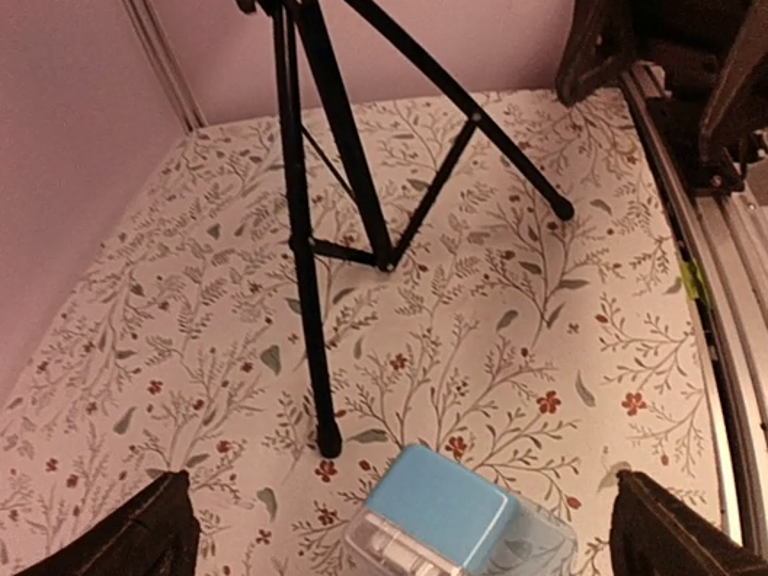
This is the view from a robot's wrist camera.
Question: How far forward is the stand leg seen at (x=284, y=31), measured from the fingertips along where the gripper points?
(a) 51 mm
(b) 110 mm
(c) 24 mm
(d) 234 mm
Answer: (d)

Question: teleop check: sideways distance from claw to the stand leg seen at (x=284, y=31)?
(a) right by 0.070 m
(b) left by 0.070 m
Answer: (b)

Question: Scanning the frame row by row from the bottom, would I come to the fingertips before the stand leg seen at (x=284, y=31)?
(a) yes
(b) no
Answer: (a)

